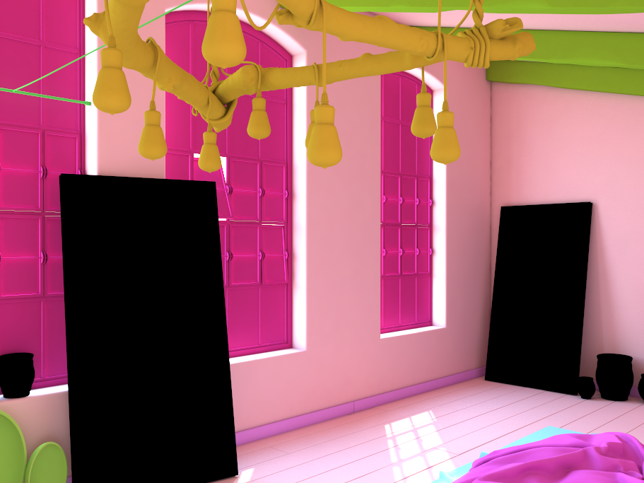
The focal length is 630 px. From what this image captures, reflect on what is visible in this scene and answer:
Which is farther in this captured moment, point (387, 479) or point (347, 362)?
point (347, 362)

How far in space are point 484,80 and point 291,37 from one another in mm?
3384

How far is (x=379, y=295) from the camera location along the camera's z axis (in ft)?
21.9

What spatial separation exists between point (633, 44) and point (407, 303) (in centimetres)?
356

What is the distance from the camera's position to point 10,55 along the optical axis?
426 centimetres

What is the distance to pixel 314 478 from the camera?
4.57 metres

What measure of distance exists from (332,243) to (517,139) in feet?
10.9

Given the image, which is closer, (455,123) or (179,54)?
(179,54)

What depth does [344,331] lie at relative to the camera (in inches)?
247

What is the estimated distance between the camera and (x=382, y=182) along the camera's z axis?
7.03m

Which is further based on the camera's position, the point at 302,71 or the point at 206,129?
the point at 206,129

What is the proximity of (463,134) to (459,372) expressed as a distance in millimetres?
2957

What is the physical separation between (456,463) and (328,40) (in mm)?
4012

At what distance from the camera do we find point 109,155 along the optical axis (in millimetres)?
4525

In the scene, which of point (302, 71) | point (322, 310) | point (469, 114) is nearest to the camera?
point (302, 71)

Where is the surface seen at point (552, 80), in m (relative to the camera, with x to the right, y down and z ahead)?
(2.77, -1.94, 7.56)

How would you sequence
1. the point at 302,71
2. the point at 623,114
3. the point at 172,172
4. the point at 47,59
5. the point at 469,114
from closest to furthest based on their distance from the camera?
the point at 302,71 → the point at 47,59 → the point at 172,172 → the point at 623,114 → the point at 469,114

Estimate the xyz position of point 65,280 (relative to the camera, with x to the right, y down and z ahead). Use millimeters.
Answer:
(-1705, 259, 4161)

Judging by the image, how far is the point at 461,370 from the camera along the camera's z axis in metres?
7.78

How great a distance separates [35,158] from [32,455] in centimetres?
198

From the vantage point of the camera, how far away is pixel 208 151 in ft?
8.93

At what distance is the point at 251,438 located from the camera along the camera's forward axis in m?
5.40

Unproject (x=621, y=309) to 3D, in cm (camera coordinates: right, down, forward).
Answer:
(340, 77, 711)
